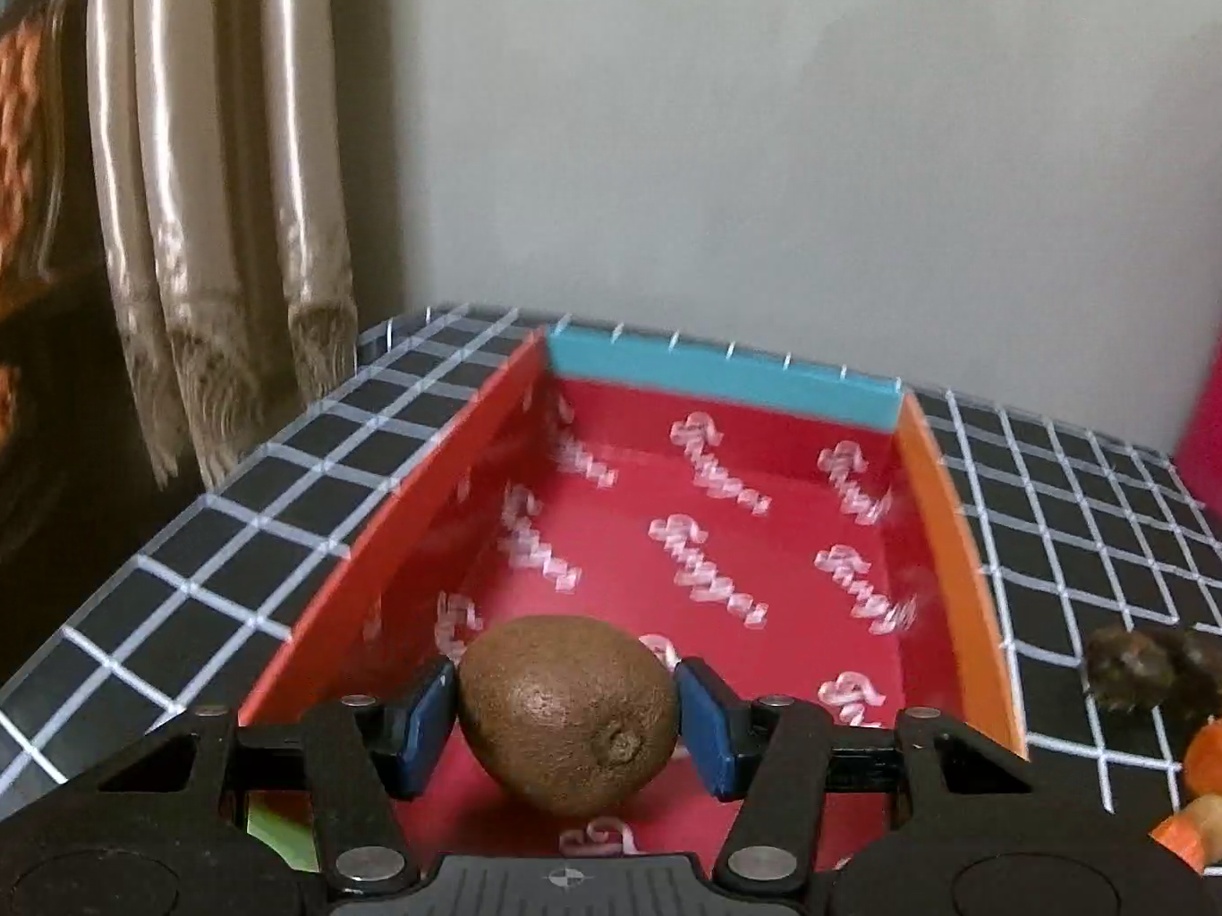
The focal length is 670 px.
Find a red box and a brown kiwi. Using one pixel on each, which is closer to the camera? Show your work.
Red box: at (960, 570), depth ≈ 17.3 cm
Brown kiwi: at (567, 716), depth ≈ 12.2 cm
Depths: 12.2 < 17.3
Closer to the camera: brown kiwi
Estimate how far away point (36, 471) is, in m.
0.48
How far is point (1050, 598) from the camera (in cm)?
23.6
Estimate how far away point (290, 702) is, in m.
0.14
